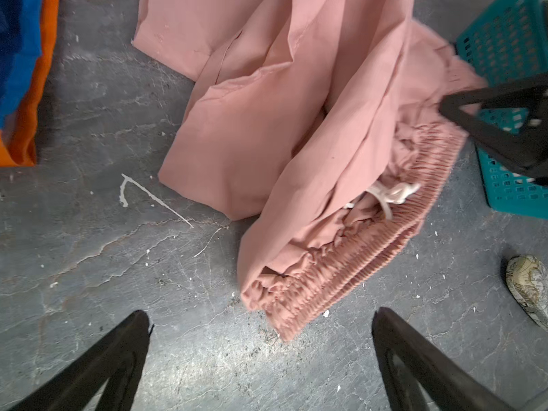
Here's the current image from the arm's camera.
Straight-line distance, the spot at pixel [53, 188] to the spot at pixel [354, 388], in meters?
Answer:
Around 0.332 m.
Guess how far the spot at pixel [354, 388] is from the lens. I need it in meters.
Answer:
Around 0.260 m.
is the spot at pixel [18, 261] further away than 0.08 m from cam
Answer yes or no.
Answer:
Yes.
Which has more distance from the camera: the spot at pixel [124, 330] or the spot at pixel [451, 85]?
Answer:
The spot at pixel [451, 85].
